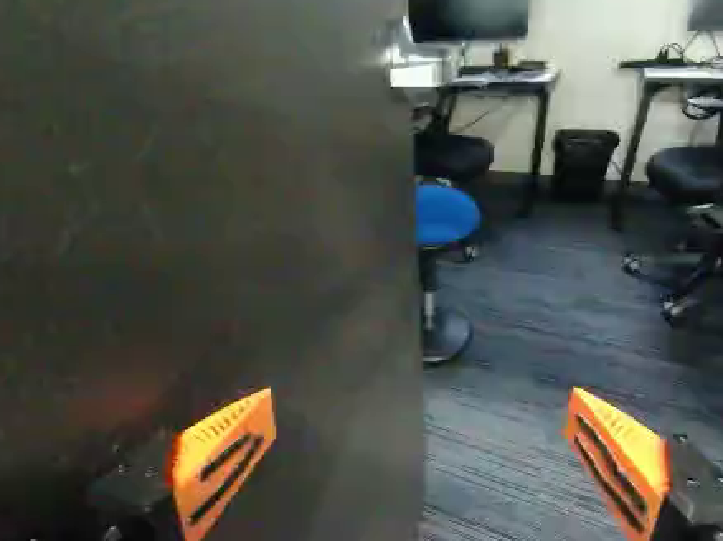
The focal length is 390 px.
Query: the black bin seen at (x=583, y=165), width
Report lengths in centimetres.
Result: 32.9 centimetres
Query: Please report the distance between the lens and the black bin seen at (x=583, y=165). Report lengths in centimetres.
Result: 248.0 centimetres
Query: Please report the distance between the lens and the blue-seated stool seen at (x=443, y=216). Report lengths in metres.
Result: 1.185 metres
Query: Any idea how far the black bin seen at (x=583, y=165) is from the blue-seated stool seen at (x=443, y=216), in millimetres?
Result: 1755 millimetres
